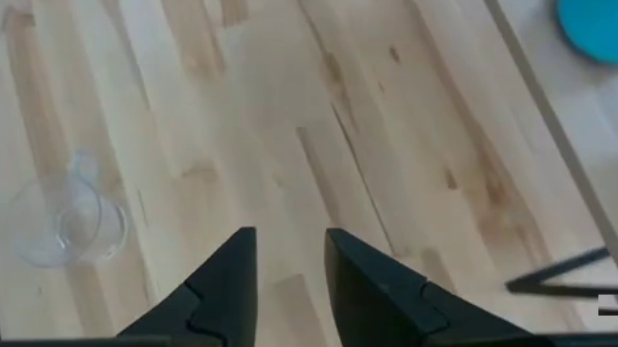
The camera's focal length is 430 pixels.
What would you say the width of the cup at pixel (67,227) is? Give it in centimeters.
9.8 cm
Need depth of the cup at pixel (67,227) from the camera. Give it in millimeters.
405 mm
